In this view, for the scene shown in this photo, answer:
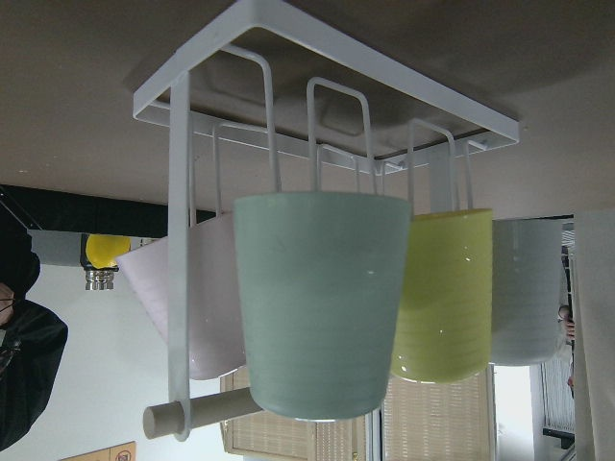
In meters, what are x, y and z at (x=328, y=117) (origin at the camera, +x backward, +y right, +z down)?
(-0.305, 0.014, -0.079)

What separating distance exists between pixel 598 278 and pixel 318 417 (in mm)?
1145

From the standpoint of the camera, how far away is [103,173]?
45.0cm

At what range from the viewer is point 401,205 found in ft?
0.55

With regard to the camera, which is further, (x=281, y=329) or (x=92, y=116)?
(x=92, y=116)

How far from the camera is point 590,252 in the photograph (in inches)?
42.53

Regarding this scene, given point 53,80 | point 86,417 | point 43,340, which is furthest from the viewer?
point 86,417

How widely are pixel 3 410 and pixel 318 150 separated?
4.960 ft

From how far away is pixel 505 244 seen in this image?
0.819 feet

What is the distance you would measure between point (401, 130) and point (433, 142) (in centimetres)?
4.3

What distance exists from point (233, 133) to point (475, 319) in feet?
0.64

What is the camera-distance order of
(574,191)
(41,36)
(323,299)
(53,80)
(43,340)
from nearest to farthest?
(323,299) < (41,36) < (53,80) < (574,191) < (43,340)

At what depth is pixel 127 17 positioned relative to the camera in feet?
0.61

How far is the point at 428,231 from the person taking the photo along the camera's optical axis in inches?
8.09

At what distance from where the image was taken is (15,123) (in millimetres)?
308

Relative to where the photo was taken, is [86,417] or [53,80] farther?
[86,417]

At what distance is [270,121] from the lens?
0.656ft

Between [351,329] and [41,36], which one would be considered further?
[41,36]

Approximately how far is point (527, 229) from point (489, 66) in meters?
0.09

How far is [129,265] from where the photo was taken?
23.4 cm

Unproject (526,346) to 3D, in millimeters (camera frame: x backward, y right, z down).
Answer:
(-248, 121, 63)

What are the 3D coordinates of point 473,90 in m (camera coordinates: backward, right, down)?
(-0.260, 0.096, -0.083)

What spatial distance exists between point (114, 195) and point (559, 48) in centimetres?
50.1
